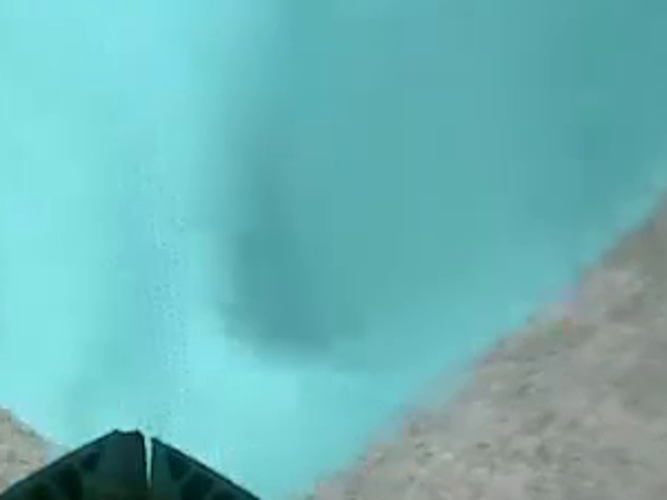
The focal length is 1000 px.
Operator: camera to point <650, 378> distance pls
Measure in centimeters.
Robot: 18.1 cm
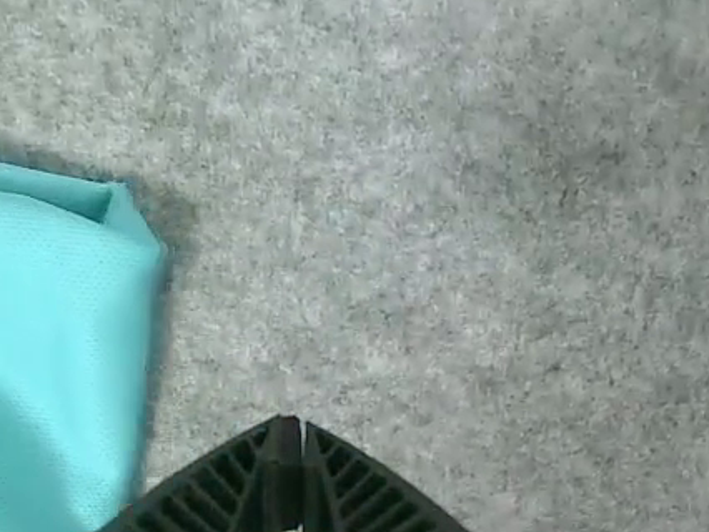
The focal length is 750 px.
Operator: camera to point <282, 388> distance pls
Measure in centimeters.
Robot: 21.1 cm
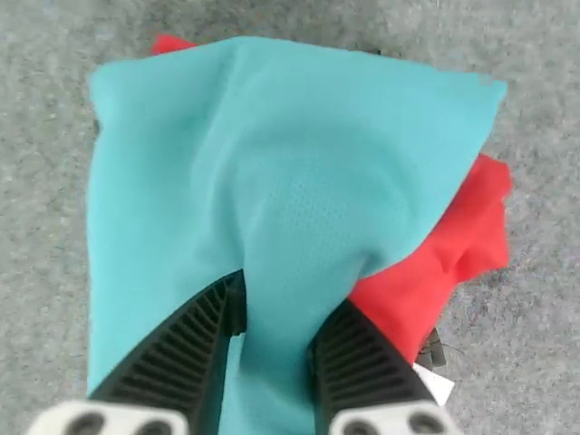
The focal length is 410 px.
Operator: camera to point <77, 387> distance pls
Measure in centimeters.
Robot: 24.6 cm
